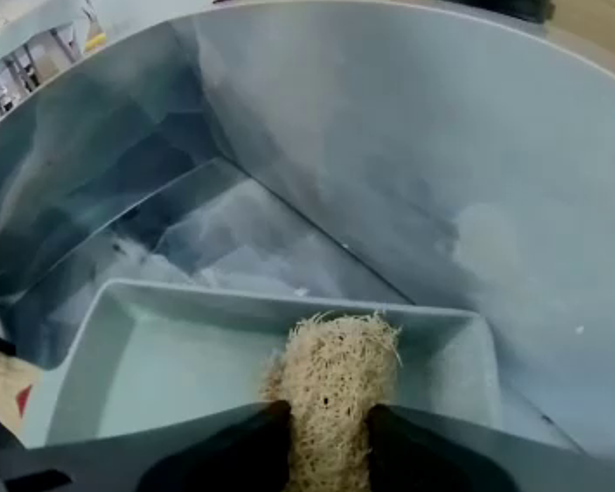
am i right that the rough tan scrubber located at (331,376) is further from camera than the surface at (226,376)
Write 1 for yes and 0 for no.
0
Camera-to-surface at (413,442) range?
5.8cm
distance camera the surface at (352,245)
16.0cm
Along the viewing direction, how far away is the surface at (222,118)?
20.3cm
